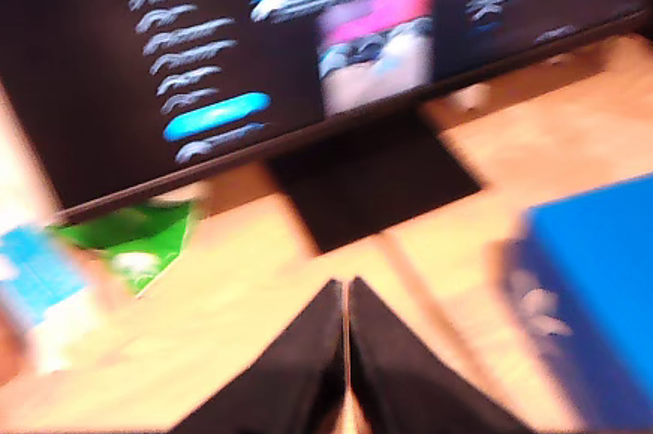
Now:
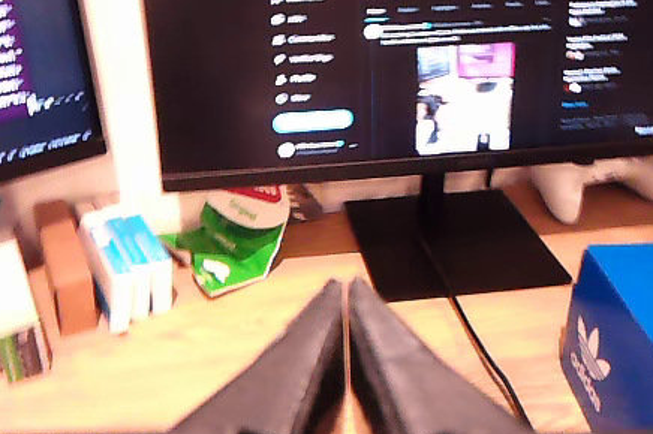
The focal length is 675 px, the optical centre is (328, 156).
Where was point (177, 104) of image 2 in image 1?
[52, 136]
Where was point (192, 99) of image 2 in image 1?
[70, 127]
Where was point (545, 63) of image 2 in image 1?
out of view
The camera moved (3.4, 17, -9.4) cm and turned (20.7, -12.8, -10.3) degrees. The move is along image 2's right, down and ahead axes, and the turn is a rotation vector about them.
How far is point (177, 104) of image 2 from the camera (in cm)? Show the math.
Same point in image 1: (52, 136)
Lens distortion: small
Without the rotation = (52, 136) rotated by (-20.7, 12.8, 10.3) degrees = (194, 345)
Shift in y = 345 - 104 = 241 px
Pixels from centre = 345 - 156 = 189 px
Depth = (focal length * move down - pixels from centre * move ahead) / shift = (675 * 17 - 189 * (-9.4)) / 241 = (11475 - (-1776.6)) / 241 = 13251.6 / 241 = 55.0 cm
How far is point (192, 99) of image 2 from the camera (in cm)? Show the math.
Same point in image 1: (70, 127)
Lens distortion: small
Without the rotation = (70, 127) rotated by (-20.7, 12.8, 10.3) degrees = (213, 340)
Shift in y = 340 - 99 = 241 px
Pixels from centre = 340 - 156 = 184 px
Depth = (focal length * move down - pixels from centre * move ahead) / shift = (675 * 17 - 184 * (-9.4)) / 241 = (11475 - (-1729.6)) / 241 = 13204.6 / 241 = 54.8 cm
